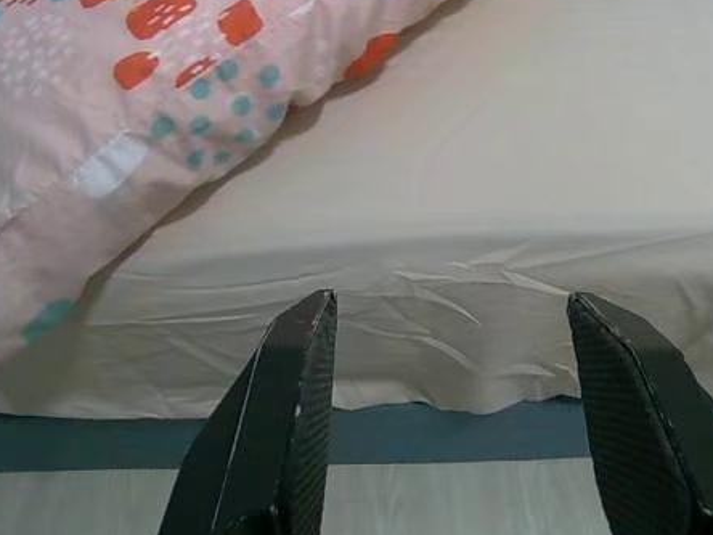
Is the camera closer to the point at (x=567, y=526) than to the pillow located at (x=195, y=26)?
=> No
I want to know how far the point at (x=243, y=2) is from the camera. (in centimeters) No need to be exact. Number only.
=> 45
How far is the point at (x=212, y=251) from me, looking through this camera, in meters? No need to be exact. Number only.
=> 0.49
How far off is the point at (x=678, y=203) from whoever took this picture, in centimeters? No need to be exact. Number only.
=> 47
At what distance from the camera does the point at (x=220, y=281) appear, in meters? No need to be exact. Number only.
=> 0.50
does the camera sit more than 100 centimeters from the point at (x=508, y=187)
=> No
